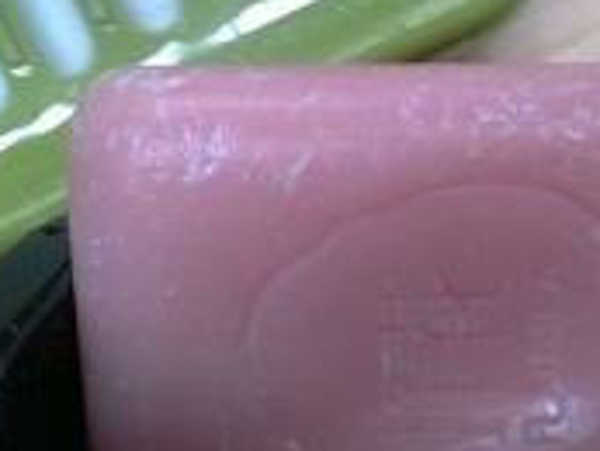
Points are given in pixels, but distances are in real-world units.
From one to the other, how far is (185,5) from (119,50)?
0.046 ft

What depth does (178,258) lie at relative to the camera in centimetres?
7.1

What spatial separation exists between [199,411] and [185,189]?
22 mm

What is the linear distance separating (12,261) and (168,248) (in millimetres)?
22

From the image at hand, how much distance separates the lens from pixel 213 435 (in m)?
0.075

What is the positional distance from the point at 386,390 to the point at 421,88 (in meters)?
0.029

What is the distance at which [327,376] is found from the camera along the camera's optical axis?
72 mm

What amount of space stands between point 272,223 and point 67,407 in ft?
0.098

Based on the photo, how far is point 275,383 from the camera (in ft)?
0.238

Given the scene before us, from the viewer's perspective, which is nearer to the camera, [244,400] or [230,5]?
[244,400]

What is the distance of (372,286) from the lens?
70 millimetres

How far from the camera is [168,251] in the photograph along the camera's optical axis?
7.1 centimetres

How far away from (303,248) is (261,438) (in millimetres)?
20

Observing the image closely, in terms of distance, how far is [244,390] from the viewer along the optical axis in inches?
2.88

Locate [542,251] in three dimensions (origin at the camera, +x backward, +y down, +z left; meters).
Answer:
(-0.067, 0.002, -0.022)

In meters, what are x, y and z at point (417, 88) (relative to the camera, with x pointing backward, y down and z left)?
(-0.069, -0.013, -0.011)

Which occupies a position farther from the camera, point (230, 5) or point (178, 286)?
point (230, 5)

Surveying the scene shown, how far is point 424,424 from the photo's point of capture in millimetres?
72

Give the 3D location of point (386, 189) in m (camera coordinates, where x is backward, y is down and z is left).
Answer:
(-0.068, -0.003, -0.008)

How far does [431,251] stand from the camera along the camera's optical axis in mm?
68

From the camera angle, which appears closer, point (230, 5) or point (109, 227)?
point (109, 227)
